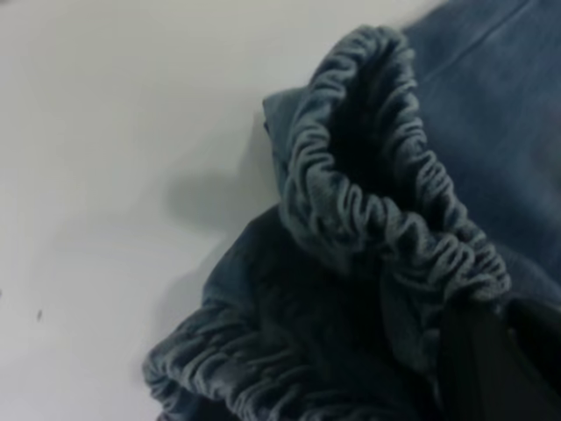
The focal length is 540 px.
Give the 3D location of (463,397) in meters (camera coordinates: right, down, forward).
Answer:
(0.029, 0.030, 0.089)

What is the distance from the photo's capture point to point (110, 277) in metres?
0.373

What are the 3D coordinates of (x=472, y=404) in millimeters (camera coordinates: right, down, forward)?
(29, 30, 86)

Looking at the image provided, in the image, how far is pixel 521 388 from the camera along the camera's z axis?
0.091 m

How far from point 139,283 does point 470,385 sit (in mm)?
311

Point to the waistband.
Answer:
(386, 202)

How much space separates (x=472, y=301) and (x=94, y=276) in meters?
0.306

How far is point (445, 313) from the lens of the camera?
12.1 centimetres

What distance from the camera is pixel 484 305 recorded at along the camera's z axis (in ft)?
0.408

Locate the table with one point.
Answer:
(96, 132)

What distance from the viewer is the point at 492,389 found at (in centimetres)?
9.0

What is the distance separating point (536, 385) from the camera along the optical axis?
92 mm

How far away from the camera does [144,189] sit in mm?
379

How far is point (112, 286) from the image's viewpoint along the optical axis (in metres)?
0.372
